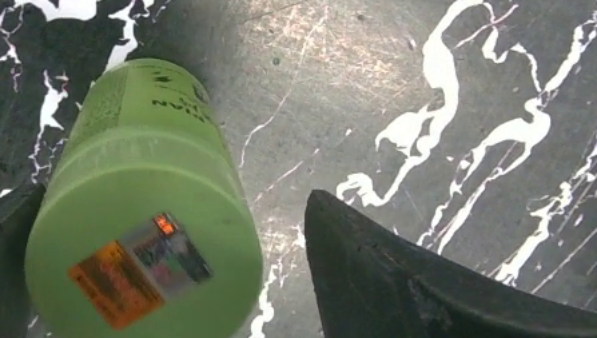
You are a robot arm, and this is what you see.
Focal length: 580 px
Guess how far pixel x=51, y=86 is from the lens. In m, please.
0.198 m.
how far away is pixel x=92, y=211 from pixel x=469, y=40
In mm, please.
168 mm.
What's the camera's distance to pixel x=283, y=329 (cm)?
26.0 cm.
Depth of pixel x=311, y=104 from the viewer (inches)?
8.8 in.
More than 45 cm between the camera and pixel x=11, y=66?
No.
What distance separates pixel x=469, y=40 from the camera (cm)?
23.0 cm.
